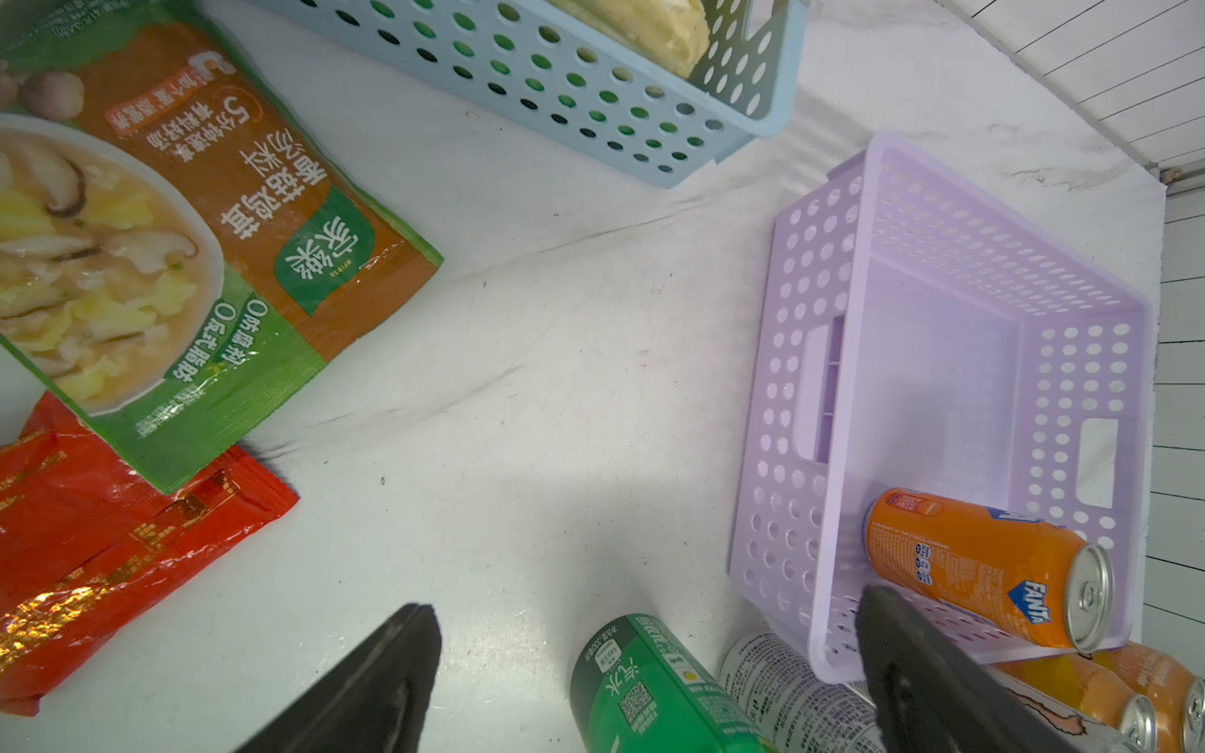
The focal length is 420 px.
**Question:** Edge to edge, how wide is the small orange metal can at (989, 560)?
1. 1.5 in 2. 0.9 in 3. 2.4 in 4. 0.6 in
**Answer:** 3.

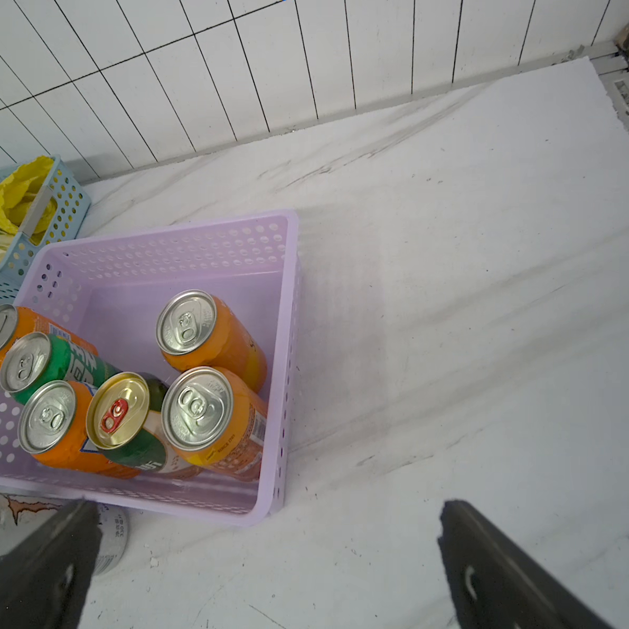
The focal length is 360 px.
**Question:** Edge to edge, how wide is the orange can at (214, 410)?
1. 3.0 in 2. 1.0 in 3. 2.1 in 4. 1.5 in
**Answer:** 1.

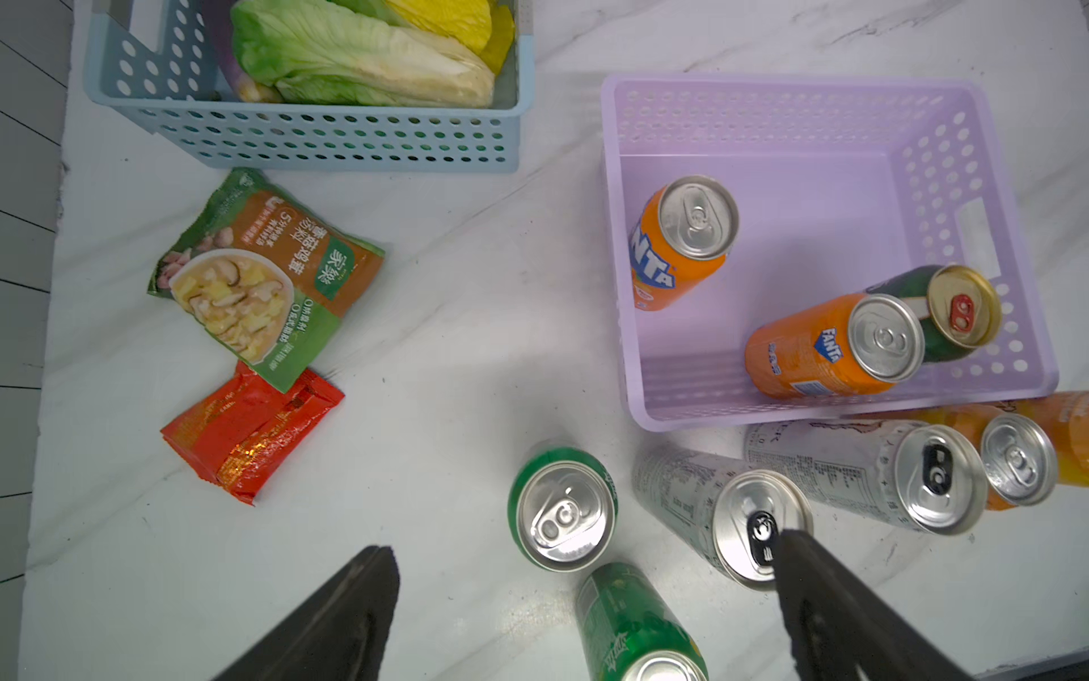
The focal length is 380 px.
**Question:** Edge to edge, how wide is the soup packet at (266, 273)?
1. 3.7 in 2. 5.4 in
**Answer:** 2.

